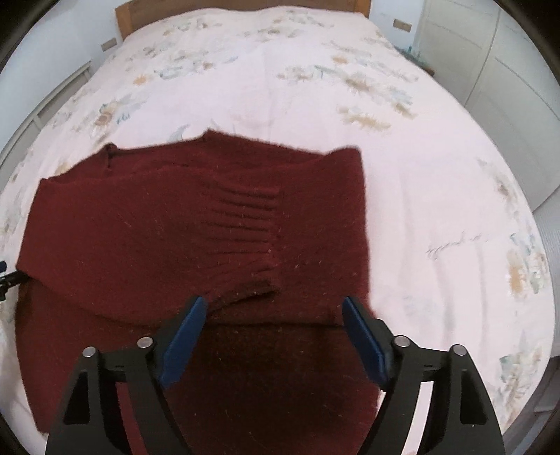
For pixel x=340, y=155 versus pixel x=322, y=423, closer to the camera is pixel x=322, y=423.
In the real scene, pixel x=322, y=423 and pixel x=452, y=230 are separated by 0.244 m, point to point.
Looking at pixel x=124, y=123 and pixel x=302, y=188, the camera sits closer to pixel x=302, y=188.
